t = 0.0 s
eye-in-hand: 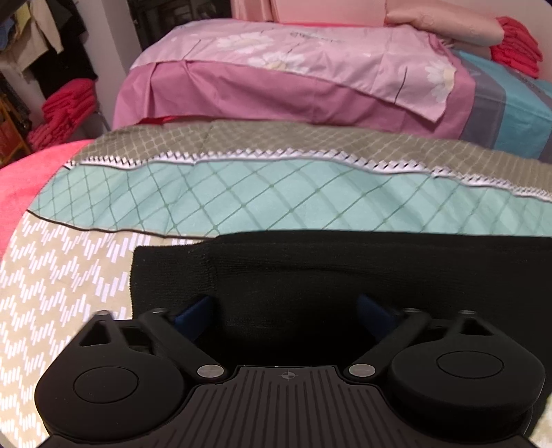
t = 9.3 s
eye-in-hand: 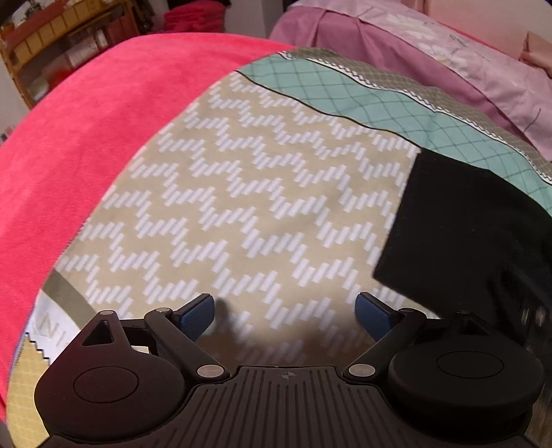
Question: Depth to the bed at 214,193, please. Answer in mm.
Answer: 204 mm

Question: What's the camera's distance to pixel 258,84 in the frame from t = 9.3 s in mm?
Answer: 259 mm

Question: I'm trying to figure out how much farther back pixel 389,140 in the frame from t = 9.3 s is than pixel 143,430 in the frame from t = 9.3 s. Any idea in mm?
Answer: 190 mm

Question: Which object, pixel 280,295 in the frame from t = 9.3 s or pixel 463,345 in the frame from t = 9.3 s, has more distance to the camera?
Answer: Pixel 280,295 in the frame from t = 9.3 s

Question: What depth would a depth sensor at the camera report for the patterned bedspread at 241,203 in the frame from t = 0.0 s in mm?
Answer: 202 mm

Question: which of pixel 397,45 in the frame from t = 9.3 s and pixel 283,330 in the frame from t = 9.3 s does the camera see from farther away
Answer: Pixel 397,45 in the frame from t = 9.3 s

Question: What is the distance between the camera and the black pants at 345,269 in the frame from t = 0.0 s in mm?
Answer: 156 mm

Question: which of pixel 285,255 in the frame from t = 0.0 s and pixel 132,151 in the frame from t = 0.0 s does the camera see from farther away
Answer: Pixel 132,151 in the frame from t = 0.0 s

